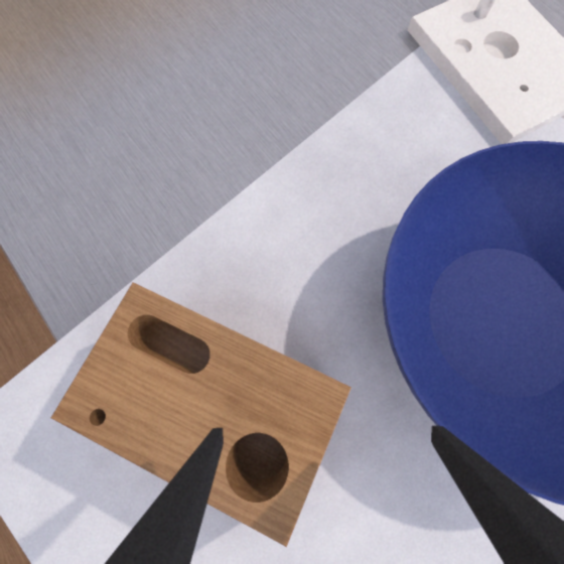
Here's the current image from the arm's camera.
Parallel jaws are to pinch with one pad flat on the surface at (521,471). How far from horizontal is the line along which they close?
28°

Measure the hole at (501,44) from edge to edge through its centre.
26 mm

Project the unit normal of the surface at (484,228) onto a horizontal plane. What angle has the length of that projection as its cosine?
53°

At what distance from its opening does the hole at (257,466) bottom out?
32 mm

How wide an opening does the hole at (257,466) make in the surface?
25 mm

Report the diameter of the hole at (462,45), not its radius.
14 mm

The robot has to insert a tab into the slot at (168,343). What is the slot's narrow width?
15 mm

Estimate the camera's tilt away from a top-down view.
15°

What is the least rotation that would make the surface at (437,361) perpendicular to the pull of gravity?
34°

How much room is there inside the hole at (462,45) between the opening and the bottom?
4 mm

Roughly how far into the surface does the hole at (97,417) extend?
11 mm

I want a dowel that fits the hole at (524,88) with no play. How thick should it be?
6 mm

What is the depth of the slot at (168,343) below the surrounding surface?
21 mm

